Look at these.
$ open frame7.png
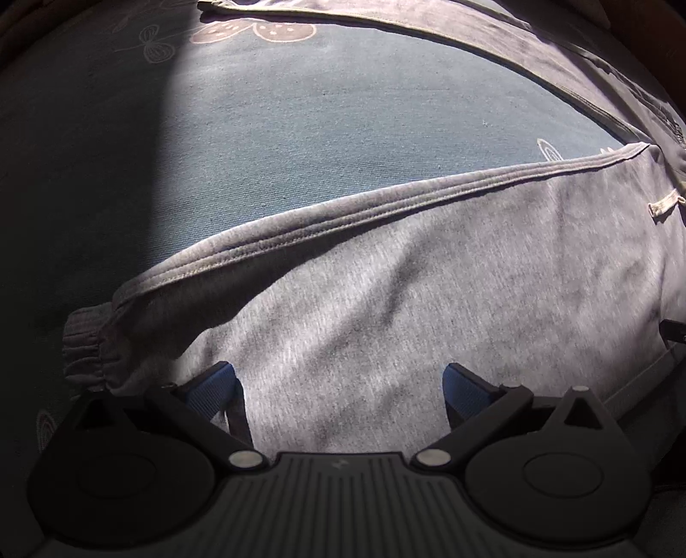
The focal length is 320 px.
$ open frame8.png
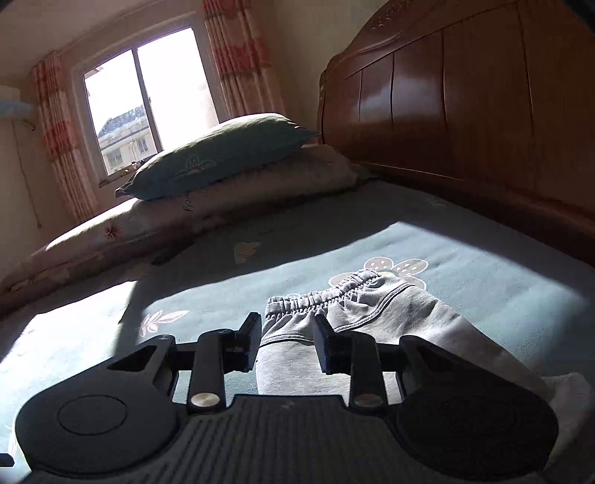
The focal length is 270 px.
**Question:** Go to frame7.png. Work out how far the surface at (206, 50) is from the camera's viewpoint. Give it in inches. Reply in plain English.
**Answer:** Somewhere near 9.1 inches.

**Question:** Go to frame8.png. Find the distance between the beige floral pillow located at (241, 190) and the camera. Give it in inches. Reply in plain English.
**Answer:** About 35.9 inches.

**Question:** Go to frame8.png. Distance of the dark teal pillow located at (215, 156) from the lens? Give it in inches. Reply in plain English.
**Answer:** About 34.1 inches.

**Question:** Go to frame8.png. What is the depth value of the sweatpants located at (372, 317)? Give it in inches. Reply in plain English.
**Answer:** Around 11.2 inches.

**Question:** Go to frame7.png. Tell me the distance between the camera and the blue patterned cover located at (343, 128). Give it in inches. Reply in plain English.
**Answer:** Around 7.9 inches.

